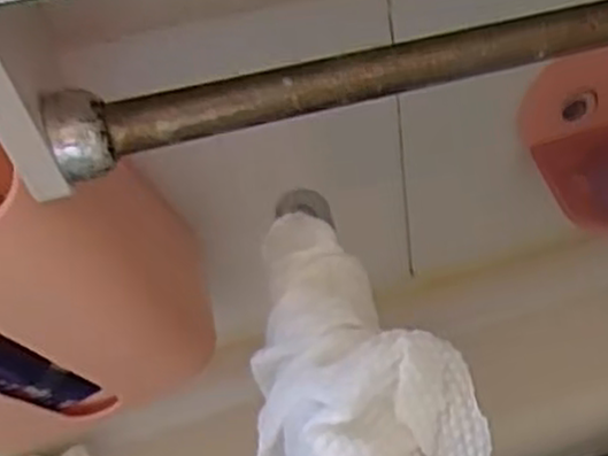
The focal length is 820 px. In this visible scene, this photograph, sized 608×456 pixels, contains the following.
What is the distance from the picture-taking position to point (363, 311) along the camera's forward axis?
0.946ft

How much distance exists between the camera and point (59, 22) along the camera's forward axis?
0.35 m

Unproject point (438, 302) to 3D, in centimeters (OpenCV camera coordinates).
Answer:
(9.2, 5.2, 56.0)

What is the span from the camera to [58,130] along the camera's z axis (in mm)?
291

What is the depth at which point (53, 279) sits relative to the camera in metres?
0.36

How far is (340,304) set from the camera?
0.29 meters

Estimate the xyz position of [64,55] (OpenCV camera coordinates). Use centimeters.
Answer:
(-8.9, -6.7, 35.5)

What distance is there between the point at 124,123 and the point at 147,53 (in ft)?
0.28

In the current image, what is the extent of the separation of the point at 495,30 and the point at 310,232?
10.2 centimetres

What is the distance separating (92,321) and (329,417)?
171mm

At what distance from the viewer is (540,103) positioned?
0.46 metres

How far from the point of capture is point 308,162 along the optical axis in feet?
1.72

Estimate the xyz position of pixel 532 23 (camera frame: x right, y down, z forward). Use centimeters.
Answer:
(8.6, -7.8, 30.3)

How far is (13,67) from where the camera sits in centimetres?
34.2

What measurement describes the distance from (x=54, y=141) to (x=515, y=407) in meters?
0.38

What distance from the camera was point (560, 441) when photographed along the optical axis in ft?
1.79

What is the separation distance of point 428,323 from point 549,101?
177 millimetres
